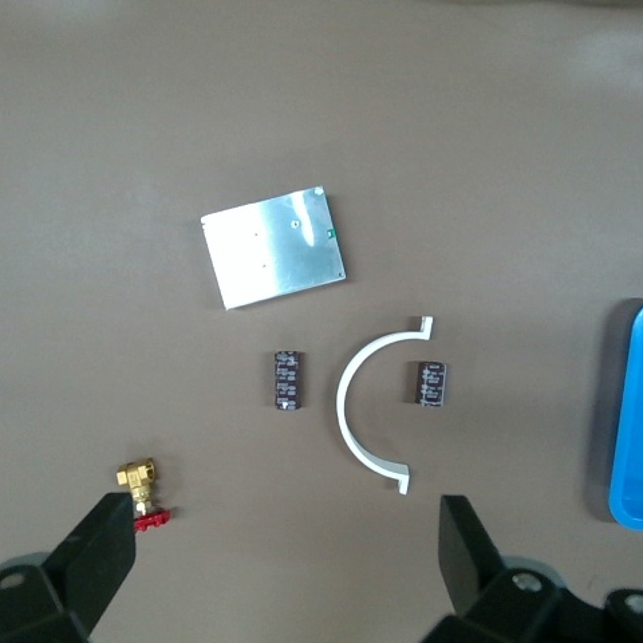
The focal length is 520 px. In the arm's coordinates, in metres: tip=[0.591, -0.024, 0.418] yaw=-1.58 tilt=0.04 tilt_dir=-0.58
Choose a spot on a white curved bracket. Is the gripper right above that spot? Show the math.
White curved bracket: at (393, 469)
Going straight down, the gripper lands at: (302, 362)
Error right in the picture ≈ 0.098 m
Error up in the picture ≈ -0.120 m
Picture right, in the arm's axes = (cos(yaw), sin(yaw)) = (cos(-1.58), sin(-1.58)) = (-0.009, -1.000)
Picture up, in the arm's axes = (-sin(yaw), cos(yaw)) = (1.000, -0.009)
Move = error right × picture right + error up × picture up = 0.098 × (-0.009, -1.000) + (-0.120) × (1.000, -0.009) = (-0.121, -0.097) m
Goal = tip + move = (0.591, -0.024) + (-0.121, -0.097) = (0.470, -0.121) m
Distance to move = √((-0.121)² + (-0.097)²) = 0.155 m
Lined up (within 0.02 m)? 0.155 ≥ 0.02, so no
